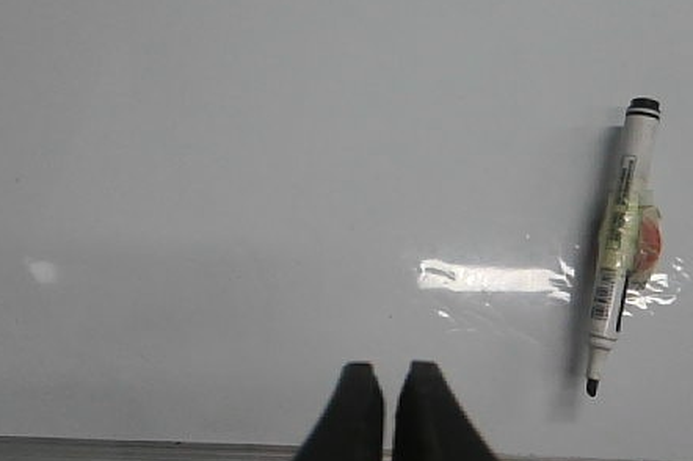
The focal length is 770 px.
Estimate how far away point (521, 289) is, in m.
0.364
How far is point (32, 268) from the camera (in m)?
0.361
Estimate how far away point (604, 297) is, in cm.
34.0
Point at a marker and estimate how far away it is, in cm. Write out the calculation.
Pixel: (620, 226)
Edges: (590, 394), (643, 97)
Size in the image = √((643 - 590)² + (394 - 97)²) = 302 px
True size ≈ 13.4 cm
Distance = focal length · true size / size in the image = 770 · 13.4 / 302 = 34.2 cm
